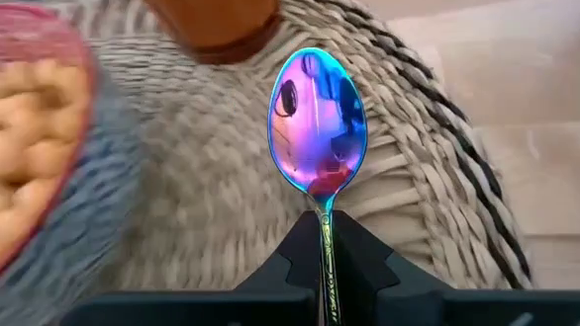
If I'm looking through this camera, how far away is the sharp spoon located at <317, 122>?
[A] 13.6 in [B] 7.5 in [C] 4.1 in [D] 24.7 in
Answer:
C
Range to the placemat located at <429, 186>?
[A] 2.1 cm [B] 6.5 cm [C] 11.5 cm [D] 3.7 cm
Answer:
C
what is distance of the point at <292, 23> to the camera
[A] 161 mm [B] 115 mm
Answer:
A
